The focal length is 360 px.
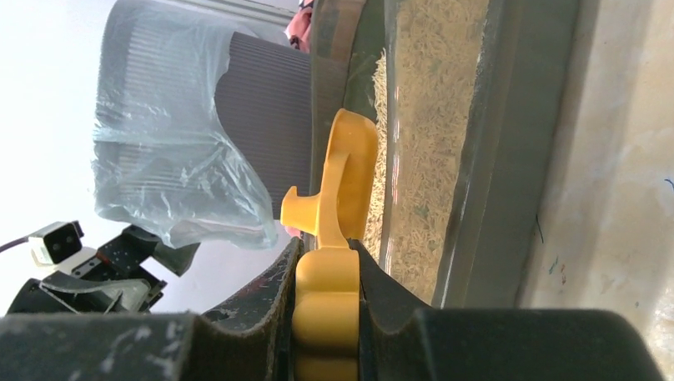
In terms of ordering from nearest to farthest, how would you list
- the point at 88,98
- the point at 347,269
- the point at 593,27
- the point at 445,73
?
the point at 347,269
the point at 593,27
the point at 445,73
the point at 88,98

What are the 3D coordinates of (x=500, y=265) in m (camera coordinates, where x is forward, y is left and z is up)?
(0.184, -0.084, -0.039)

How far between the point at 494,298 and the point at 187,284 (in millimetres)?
862

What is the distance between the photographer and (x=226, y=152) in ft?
1.184

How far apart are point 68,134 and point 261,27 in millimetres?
512

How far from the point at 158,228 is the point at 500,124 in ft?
1.167

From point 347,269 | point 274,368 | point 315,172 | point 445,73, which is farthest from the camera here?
point 315,172

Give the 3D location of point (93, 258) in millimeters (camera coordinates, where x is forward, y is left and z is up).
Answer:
(462, 314, -87)

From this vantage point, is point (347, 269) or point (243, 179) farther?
point (243, 179)

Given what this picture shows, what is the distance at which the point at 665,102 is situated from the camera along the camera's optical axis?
0.145 metres

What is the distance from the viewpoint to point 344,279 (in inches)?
3.98

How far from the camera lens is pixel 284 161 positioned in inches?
15.50

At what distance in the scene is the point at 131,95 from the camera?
0.339 metres

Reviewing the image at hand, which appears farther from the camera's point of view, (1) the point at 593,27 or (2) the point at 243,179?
(2) the point at 243,179

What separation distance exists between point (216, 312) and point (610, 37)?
0.685 ft

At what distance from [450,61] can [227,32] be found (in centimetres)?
22.4

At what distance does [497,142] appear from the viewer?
157 mm

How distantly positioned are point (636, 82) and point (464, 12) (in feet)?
0.480

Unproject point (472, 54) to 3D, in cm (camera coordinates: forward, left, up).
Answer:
(25.2, -9.5, 9.5)

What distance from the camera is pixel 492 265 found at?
0.585 feet

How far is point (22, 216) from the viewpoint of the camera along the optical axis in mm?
801

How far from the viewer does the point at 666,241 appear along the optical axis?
13.7cm
